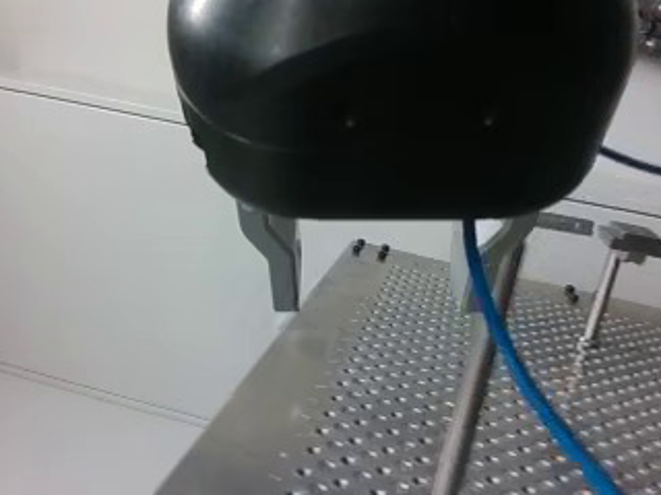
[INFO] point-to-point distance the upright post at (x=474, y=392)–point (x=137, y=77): 145.3 centimetres
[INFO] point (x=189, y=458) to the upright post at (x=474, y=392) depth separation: 6.8 centimetres
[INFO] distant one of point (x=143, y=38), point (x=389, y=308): Point (x=143, y=38)
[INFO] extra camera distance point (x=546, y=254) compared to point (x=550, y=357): 62.6 centimetres
